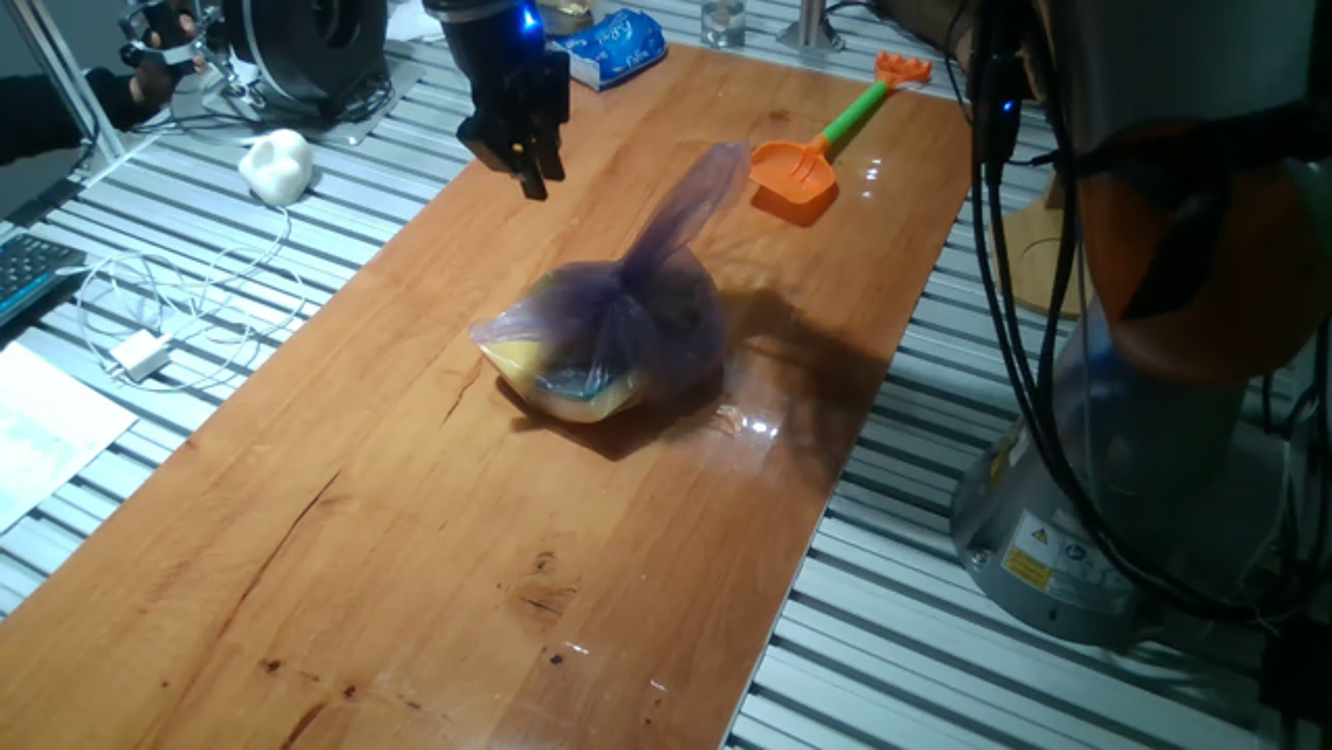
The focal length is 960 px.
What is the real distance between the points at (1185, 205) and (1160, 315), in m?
0.059
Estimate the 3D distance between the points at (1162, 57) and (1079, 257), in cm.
11.3
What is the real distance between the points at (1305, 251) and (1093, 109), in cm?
12.4
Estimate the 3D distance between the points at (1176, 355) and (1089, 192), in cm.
9.7
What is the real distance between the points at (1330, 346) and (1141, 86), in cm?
17.2
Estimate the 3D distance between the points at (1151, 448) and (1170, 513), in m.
0.049
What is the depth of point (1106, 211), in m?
0.506
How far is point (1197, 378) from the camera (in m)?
0.508
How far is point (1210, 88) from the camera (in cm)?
45.9
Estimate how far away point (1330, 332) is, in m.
0.494
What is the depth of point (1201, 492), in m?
0.653
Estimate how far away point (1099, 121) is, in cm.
49.6
